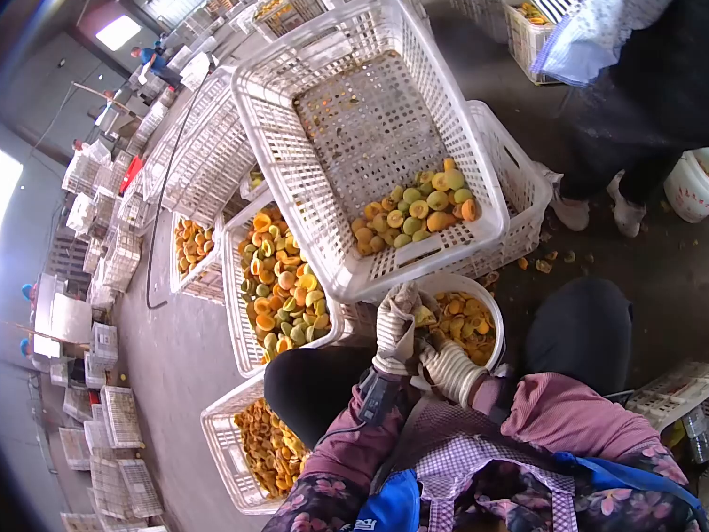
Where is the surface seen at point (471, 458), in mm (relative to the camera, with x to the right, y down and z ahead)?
(145, 259, 300)

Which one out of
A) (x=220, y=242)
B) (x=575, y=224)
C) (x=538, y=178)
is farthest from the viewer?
(x=220, y=242)

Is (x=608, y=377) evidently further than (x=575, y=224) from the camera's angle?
No

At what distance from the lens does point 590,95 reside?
267mm

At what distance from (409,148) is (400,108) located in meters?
0.110

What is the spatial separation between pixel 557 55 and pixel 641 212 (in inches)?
26.22

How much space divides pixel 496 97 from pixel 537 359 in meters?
1.049

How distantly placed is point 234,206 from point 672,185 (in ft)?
5.173

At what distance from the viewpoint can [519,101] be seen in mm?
840

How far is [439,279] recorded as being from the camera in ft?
2.008

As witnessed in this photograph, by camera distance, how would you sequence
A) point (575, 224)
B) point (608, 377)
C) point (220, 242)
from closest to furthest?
point (608, 377) < point (575, 224) < point (220, 242)

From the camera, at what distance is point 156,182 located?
28.98 inches

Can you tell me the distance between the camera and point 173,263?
107.7 cm

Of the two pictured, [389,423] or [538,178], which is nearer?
[389,423]

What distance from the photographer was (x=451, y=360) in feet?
1.144

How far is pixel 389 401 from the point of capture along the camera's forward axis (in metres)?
0.345

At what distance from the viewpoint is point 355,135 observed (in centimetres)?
69.3

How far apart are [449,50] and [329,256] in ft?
3.943

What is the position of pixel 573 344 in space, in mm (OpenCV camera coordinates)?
(268, 99, 274)

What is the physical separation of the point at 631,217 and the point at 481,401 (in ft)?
2.237

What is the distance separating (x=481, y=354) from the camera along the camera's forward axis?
25.35 inches

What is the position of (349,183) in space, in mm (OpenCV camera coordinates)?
(-18, -218, 747)
